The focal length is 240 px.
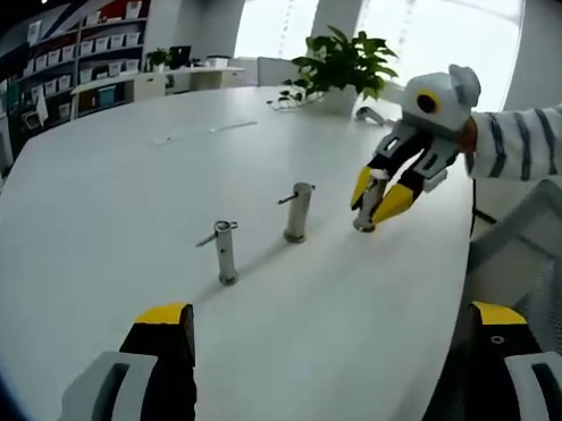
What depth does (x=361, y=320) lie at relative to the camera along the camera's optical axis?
7.40 inches

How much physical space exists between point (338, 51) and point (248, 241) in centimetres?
86.9

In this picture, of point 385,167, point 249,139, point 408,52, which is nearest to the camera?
point 385,167

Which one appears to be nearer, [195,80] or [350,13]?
[350,13]

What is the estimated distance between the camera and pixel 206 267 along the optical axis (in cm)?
22.4

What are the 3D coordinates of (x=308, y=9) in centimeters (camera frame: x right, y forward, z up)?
(22.2, 249.3, 279.1)

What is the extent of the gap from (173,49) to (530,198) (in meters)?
4.069

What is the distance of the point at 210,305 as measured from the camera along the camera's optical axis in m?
0.190

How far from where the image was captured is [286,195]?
1.127ft

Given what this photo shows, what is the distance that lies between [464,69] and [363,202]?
0.184 metres

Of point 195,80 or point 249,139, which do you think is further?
point 195,80

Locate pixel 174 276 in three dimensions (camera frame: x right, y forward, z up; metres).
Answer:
(-0.104, 0.210, -0.062)

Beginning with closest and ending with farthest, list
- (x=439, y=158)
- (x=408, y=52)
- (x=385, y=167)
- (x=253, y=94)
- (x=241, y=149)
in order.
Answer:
(x=439, y=158)
(x=385, y=167)
(x=241, y=149)
(x=253, y=94)
(x=408, y=52)

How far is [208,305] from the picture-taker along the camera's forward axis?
0.625ft

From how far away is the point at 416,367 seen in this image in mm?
146

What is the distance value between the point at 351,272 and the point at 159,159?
1.235 ft

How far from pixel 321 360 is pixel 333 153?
16.70 inches

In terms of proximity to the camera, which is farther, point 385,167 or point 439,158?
point 385,167

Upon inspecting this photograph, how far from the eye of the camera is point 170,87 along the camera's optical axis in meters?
3.853

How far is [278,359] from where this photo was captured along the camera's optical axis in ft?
0.516

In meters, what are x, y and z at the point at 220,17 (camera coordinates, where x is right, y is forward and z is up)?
(-1.479, 3.708, 3.902)

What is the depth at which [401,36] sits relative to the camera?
1816mm

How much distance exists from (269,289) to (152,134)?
0.490 metres
